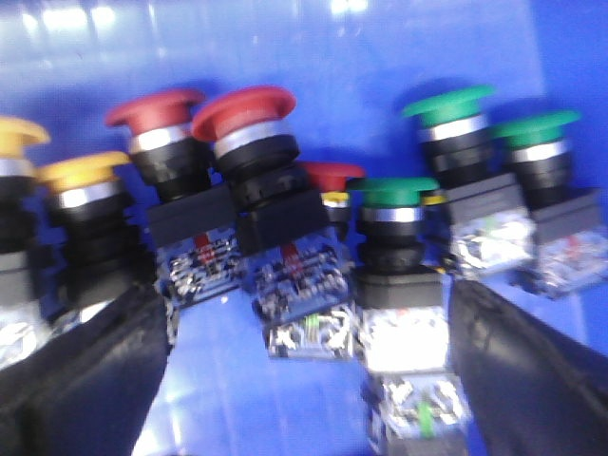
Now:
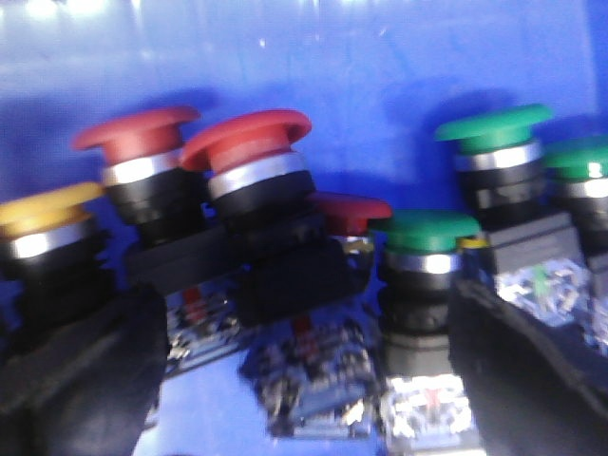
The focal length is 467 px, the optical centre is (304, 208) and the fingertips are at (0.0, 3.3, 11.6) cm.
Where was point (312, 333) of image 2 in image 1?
[297, 256]
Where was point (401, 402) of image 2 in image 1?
[376, 330]
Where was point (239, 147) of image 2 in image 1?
[237, 116]
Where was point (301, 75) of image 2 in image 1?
[289, 67]
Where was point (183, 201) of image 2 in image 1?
[194, 164]
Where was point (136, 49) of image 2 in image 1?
[153, 47]
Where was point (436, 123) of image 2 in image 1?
[402, 104]
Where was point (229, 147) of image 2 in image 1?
[229, 116]
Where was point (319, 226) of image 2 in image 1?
[302, 177]
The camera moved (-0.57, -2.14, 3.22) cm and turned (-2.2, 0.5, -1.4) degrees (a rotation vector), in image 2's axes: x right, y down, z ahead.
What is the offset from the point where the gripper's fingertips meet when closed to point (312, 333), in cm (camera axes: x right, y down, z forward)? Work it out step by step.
In image 1: (297, 256)
Lens distortion: small
Corrected for the turn = (297, 256) rotated by (2.2, -0.5, 1.4) degrees = (292, 238)
Parallax in y = 238 - 333 = -95 px
Pixels from centre = 238 - 208 = 30 px
Depth = (focal length * move down - pixels from centre * move ahead) / parallax = (467 * (-2.14) - 30 * 3.22) / (-95) = (-999.38 - 96.6) / (-95) = -1095.98 / (-95) = 11.5 cm
Right of the camera = (x - centre x) * depth / focal length = (312 - 304) * 11.5 / 467 = 0.2 cm
Down from the camera = (y - centre y) * depth / focal length = (333 - 208) * 11.5 / 467 = 3.1 cm
Offset = (right, down, depth) - fingertips = (0.2, 3.1, 11.5) - (0.0, 3.3, 11.6) = (0.2, -0.2, -0.1) cm
Would closing now pinch that exact spot? yes
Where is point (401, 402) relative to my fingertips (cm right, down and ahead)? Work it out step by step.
In image 1: (376, 330)
Lens distortion: small
Corrected for the turn = (376, 330) rotated by (2.2, -0.5, 1.4) degrees = (368, 313)
Parallax in y = 313 - 402 = -89 px
Pixels from centre = 313 - 208 = 105 px
Depth = (focal length * move down - pixels from centre * move ahead) / parallax = (467 * (-2.14) - 105 * 3.22) / (-89) = (-999.38 - 338.1) / (-89) = -1337.48 / (-89) = 15.0 cm
Right of the camera = (x - centre x) * depth / focal length = (401 - 304) * 15.0 / 467 = 3.1 cm
Down from the camera = (y - centre y) * depth / focal length = (402 - 208) * 15.0 / 467 = 6.2 cm
Offset = (right, down, depth) - fingertips = (3.1, 6.2, 15.0) - (0.0, 3.3, 11.6) = (3.1, 2.9, 3.4) cm
Would closing now pinch that exact spot? no
